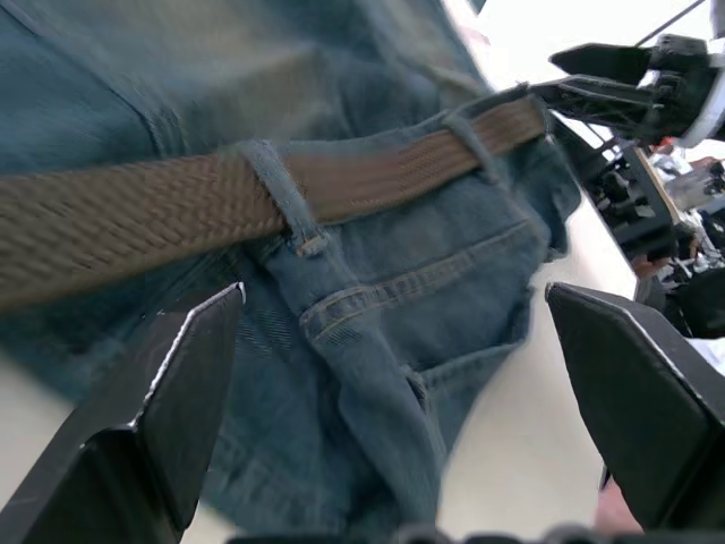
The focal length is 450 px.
1. What's the camera's distance to point (398, 42) in millimetres? Leave out the unit.
324
2. Who's closer to the camera, point (163, 254) or point (624, 332)?
point (624, 332)
3. Guess how far point (611, 263) is from the lens. Report lengths in millimetres. Leave out the unit.
513
4. When you look at this picture and think about how far things are from the camera, which would you say is nearer, point (26, 210) or point (324, 506)?
point (26, 210)
5. Please estimate how far point (398, 42) lies from point (270, 388). Report lengths in millimetres. Leave out the unit.
278
6. Is point (270, 388) less than 400 mm away from where the picture was taken? Write 1 for yes and 0 for no.
1
7. How far is point (611, 263) from point (163, 254) in millimetres? Leave out the unit.
521
